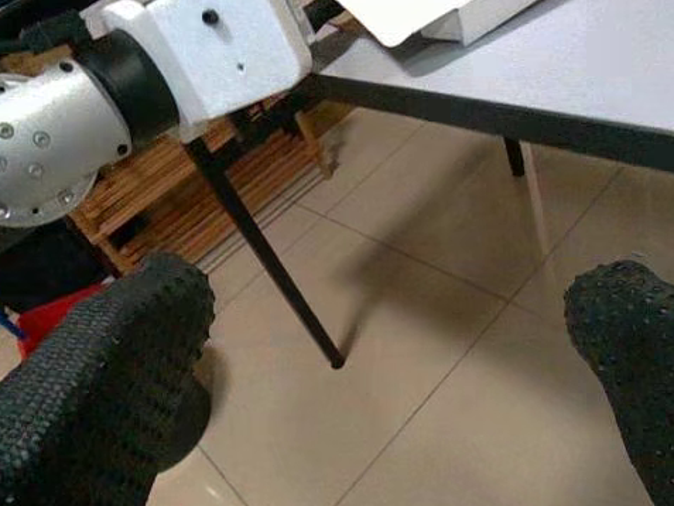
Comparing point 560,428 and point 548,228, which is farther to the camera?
point 548,228

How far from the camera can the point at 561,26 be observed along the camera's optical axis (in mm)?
227

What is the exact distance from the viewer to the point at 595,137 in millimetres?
184

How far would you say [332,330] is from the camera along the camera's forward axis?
1130 millimetres

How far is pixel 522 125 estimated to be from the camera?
205 mm

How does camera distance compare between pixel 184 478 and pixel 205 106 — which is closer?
pixel 205 106

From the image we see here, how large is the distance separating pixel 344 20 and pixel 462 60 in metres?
0.111

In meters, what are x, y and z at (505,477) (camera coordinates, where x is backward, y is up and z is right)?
(-0.816, -0.318, 0.238)

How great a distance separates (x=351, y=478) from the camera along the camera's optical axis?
0.908 meters

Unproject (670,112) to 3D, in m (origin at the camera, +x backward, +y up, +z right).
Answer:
(-0.169, 0.043, 0.102)

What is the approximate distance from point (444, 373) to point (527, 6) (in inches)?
30.43

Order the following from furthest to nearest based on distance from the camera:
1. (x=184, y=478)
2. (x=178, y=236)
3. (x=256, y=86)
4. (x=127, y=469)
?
(x=178, y=236)
(x=184, y=478)
(x=256, y=86)
(x=127, y=469)

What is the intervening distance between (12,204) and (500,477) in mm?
778

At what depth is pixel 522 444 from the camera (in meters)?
0.833

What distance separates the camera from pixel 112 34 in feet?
0.696

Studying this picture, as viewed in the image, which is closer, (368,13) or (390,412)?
(368,13)

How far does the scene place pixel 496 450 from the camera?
0.843m

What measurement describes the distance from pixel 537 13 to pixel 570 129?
0.082 meters

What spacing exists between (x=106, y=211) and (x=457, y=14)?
3.679ft

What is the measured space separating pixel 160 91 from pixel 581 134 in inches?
6.02

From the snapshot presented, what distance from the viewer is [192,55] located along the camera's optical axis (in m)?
0.204

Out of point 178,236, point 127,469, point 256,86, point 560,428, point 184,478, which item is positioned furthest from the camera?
point 178,236

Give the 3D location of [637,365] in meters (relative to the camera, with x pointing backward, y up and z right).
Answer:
(-0.081, -0.016, 0.043)
